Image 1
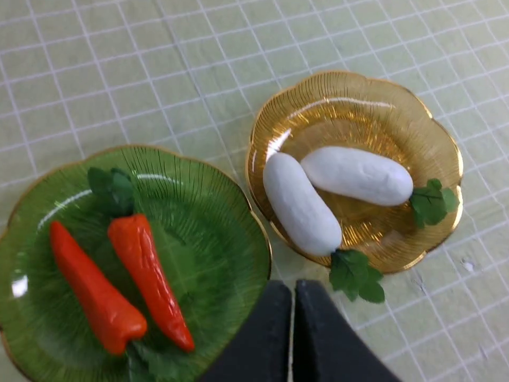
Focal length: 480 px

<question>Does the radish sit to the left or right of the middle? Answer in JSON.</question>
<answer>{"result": "right"}</answer>
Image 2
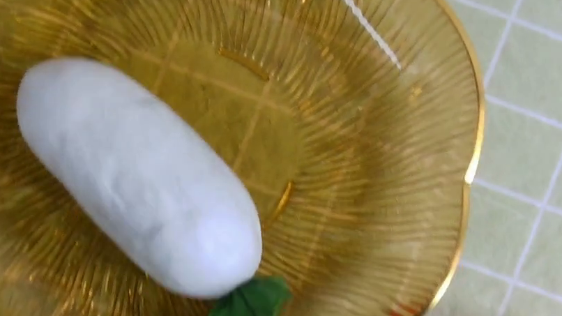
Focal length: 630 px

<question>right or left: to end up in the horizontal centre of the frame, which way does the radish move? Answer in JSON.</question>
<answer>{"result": "right"}</answer>
